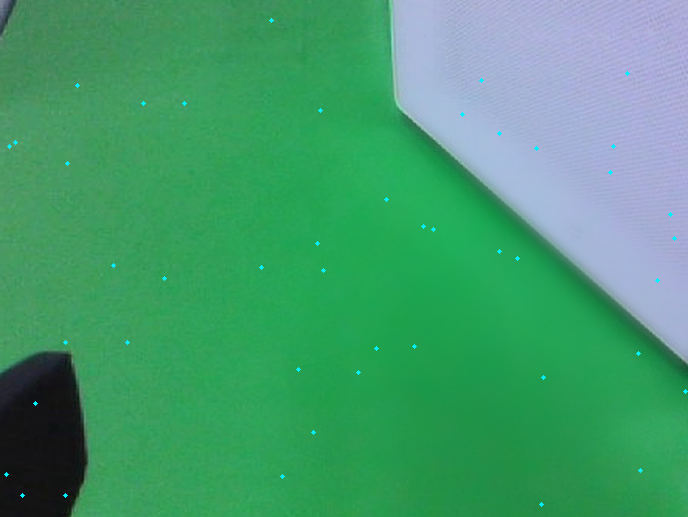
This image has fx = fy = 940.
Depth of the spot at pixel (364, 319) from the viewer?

Approx. 0.554 m.

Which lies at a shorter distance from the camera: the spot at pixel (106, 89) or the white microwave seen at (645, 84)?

The white microwave seen at (645, 84).

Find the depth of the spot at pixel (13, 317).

Approx. 0.578 m.

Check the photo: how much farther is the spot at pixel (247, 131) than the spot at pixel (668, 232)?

Approx. 0.235 m.

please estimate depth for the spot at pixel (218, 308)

Approx. 0.569 m.

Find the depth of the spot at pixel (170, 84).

Approx. 0.749 m.

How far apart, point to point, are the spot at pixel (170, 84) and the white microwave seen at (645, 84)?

Approx. 0.430 m.

